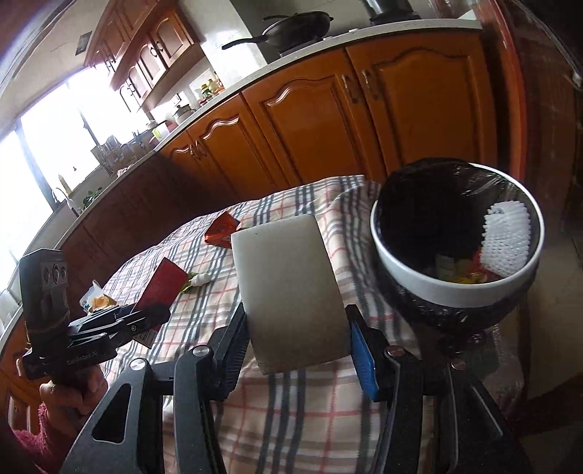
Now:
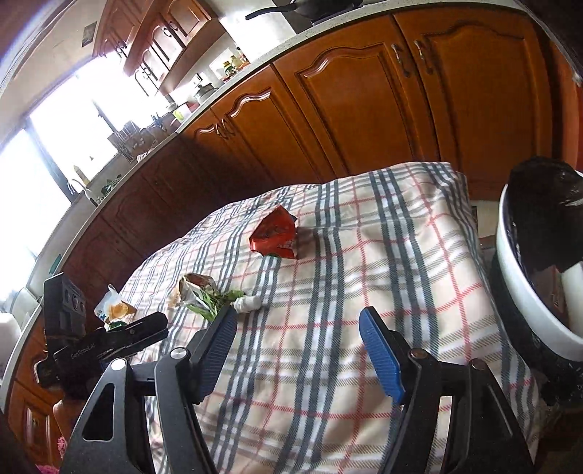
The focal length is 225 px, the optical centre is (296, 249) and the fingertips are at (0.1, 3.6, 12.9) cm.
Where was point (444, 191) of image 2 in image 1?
[342, 195]
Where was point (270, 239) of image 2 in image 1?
[217, 235]
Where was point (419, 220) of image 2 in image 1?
[319, 217]
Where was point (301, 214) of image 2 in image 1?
[243, 219]
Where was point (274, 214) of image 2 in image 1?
[221, 217]
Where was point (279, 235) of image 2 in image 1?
[224, 232]
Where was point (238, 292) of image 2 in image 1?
[196, 274]
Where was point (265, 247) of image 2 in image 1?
[214, 239]
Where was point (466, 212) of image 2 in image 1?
[362, 209]
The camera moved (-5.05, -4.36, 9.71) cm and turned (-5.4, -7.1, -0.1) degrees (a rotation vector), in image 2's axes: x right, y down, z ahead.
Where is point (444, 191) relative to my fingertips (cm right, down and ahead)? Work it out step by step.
In image 1: (342, 195)
Lens distortion: too large to triangulate
Estimated depth ≈ 18.9 cm
Right of the camera ≈ 15.2 cm
Down from the camera ≈ -5.9 cm
Offset = (right, down, depth) − fingertips = (15.2, -5.9, 18.9) − (0.1, 3.6, 12.9) = (15.1, -9.5, 6.0) cm
Would closing now pinch that exact spot? no
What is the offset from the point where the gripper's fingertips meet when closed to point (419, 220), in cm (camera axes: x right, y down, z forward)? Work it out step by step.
In image 1: (319, 217)
Lens distortion: too large to triangulate
Estimated depth ≈ 19.1 cm
Right of the camera ≈ 11.8 cm
Down from the camera ≈ -2.8 cm
Offset = (right, down, depth) − fingertips = (11.8, -2.8, 19.1) − (0.1, 3.6, 12.9) = (11.7, -6.4, 6.2) cm
Would closing now pinch that exact spot? no
